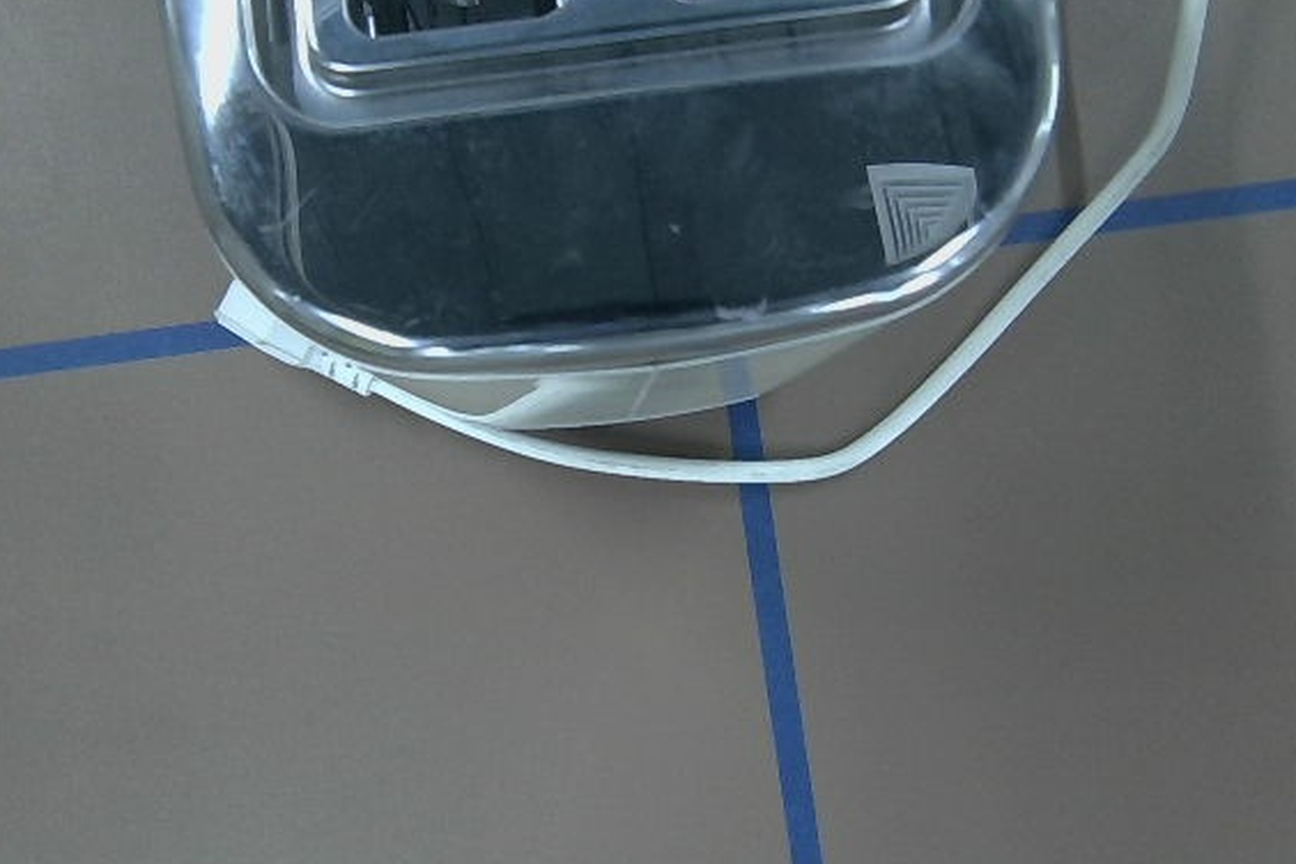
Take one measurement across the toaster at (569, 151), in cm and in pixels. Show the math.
Real size ≈ 14.3 cm
Opposite edges: (189, 151), (1042, 151)
Size in pixels = 1042 − 189 = 853 px
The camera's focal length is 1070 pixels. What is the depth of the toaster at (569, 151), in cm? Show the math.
Depth = focal length × real size / size in pixels = 1070 × 14.3 / 853 = 17.9 cm
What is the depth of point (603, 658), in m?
0.356
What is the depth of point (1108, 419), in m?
0.359
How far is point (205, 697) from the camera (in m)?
0.356
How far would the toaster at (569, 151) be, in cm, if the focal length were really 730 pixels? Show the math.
Depth = focal length × real size / size in pixels = 730 × 14.3 / 853 = 12.2 cm
